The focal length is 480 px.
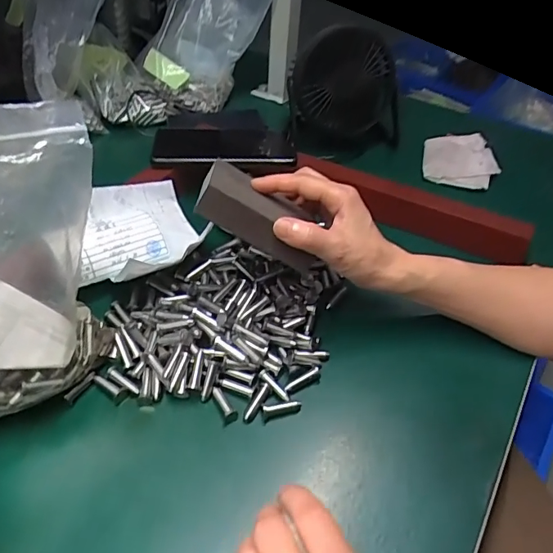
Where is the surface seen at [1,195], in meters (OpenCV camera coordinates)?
(-0.162, -0.048, 0.282)

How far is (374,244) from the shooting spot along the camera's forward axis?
14.11 inches

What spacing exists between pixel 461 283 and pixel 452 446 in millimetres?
122

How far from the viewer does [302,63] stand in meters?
0.528

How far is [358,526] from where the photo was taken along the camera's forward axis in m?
0.298

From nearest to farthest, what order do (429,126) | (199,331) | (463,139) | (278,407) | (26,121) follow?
(26,121) < (278,407) < (199,331) < (463,139) < (429,126)

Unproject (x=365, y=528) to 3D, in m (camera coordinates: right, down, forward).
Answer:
(0.055, 0.156, 0.297)

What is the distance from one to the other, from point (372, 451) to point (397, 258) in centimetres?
14.2

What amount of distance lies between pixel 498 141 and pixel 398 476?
46.0cm

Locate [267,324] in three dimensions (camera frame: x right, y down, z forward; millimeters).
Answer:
(-8, 39, 387)

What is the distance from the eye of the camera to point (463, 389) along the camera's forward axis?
377mm

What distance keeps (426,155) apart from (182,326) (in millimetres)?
365

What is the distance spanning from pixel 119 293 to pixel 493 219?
0.362 metres

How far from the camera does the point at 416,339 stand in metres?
0.411

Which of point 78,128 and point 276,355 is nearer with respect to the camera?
point 78,128

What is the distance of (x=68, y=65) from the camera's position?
58.5cm

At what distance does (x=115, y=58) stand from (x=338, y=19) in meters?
0.310

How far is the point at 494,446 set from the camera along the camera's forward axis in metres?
0.336

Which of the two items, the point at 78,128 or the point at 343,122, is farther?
the point at 343,122

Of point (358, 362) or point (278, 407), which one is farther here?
point (358, 362)

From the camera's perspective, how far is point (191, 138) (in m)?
0.575

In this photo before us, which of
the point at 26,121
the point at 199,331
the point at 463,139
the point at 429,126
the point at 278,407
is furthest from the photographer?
the point at 429,126

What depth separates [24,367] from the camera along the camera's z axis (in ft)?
1.053
